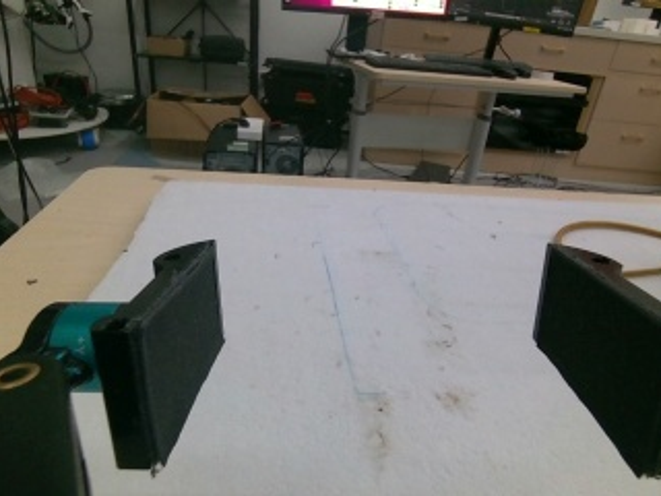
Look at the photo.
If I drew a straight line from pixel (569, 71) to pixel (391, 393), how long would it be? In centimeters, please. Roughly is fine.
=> ~292 cm
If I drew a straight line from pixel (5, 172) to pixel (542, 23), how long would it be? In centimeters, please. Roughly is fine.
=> ~244 cm
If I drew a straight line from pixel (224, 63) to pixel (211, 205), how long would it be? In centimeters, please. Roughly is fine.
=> ~285 cm
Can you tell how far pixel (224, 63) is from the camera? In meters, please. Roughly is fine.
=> ~2.91 m
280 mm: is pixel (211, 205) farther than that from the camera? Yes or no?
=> yes
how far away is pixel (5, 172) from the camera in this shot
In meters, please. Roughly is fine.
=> ~2.08 m
